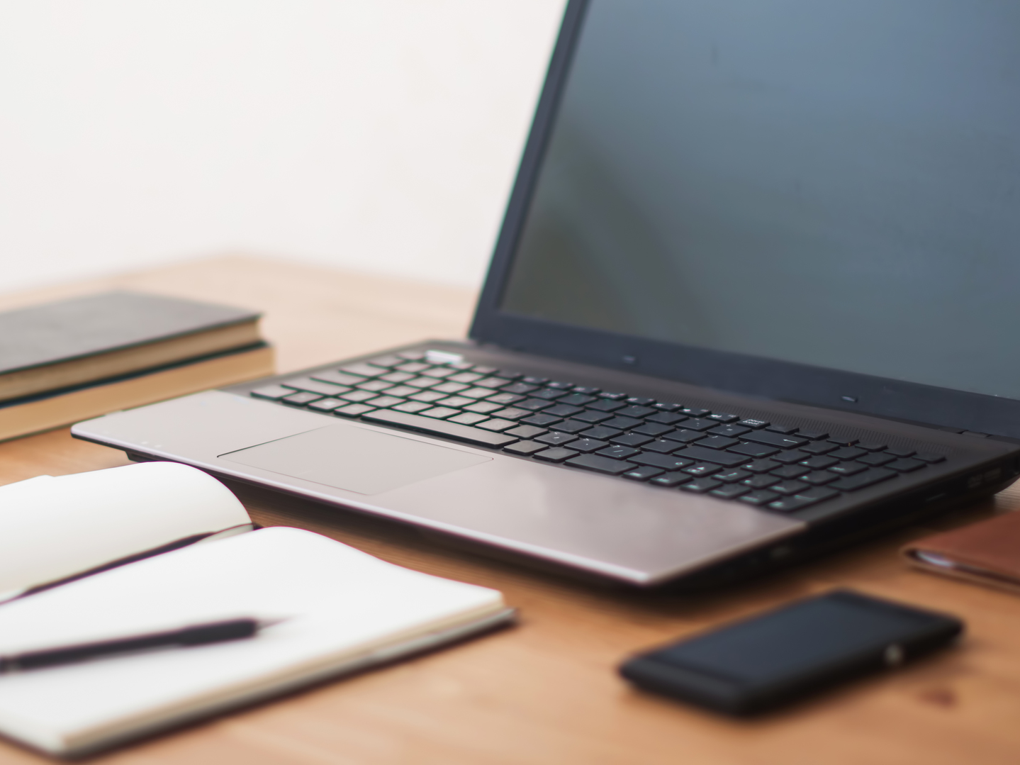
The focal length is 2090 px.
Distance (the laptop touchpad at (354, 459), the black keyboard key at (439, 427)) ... 0.054 m.
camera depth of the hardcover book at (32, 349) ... 1.105 m.
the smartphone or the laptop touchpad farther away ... The laptop touchpad.
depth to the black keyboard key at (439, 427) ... 0.970 m.
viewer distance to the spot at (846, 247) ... 1.015 m.
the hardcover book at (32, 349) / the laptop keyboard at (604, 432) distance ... 0.327 m.
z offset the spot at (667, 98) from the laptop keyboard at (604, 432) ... 0.144 m.
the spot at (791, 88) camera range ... 1.049 m.
